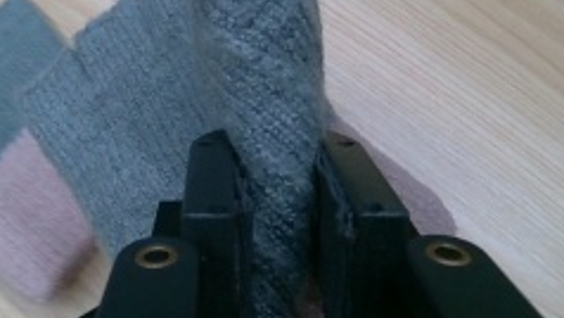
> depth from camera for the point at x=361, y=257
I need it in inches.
Roughly 3.0 in.
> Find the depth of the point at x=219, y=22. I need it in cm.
Roughly 9.0 cm.
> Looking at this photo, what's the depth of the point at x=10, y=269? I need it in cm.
Roughly 18.3 cm.
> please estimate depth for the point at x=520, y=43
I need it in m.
Roughly 0.251 m.
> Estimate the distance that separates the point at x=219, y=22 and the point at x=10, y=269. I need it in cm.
Roughly 14.4 cm.
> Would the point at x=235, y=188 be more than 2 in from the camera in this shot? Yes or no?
Yes.
